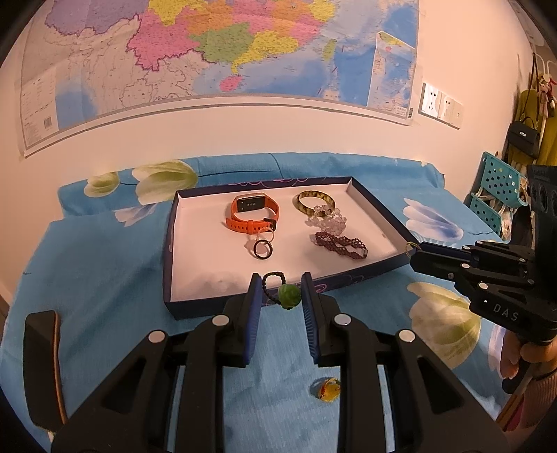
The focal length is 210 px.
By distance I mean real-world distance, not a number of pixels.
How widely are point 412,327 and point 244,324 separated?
0.195 m

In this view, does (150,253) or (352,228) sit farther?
(352,228)

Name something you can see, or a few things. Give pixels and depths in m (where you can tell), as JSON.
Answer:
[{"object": "shallow dark-blue tray", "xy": [376, 209], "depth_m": 0.315}, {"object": "clear bead bracelet", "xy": [327, 220]}, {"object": "orange watch", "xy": [252, 213], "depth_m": 0.302}, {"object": "large wall map", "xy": [223, 56], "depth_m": 0.256}, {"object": "dark woven bracelet", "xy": [341, 244]}, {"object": "blue flowered cloth", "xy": [104, 265], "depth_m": 0.197}]

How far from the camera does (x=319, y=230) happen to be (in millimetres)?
286

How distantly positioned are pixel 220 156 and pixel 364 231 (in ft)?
0.892

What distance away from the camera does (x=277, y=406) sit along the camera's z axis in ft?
0.390

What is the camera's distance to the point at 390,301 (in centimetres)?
20.3

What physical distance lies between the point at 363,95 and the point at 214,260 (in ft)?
1.347

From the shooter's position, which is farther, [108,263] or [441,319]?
[108,263]

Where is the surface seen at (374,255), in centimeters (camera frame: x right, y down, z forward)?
(12.2, 4.0, 25.7)

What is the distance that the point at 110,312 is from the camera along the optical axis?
6.05 inches

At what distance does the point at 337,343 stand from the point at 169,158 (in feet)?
1.249

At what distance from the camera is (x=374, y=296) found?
8.22 inches

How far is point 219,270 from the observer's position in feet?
0.718

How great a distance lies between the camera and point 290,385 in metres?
0.134

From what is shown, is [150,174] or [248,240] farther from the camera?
[150,174]

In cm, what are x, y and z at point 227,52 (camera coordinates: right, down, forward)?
(-8.4, -27.7, 25.3)

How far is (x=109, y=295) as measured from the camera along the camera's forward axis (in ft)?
0.550
